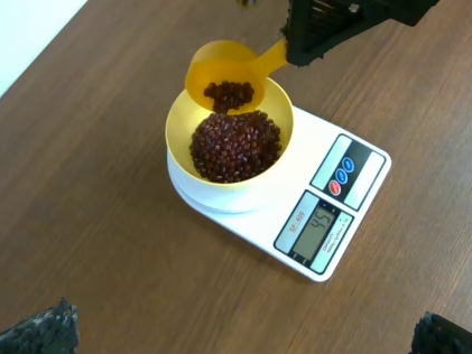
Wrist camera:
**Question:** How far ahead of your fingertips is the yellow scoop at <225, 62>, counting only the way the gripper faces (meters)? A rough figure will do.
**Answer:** approximately 0.22 m

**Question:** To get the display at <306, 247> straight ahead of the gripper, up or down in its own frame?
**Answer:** down

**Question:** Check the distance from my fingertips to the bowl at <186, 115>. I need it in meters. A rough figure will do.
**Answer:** approximately 0.30 m

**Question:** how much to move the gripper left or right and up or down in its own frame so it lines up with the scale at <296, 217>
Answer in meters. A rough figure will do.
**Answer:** right: 0.05 m; down: 0.10 m

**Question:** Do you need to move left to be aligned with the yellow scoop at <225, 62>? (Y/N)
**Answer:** Y

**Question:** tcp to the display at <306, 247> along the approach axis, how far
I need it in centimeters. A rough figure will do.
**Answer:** approximately 23 cm

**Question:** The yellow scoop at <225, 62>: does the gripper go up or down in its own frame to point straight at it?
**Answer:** up

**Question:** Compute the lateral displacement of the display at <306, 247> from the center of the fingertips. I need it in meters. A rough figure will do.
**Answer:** right: 0.05 m

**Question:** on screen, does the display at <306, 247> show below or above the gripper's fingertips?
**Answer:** above

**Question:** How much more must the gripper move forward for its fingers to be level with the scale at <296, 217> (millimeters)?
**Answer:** approximately 246 mm

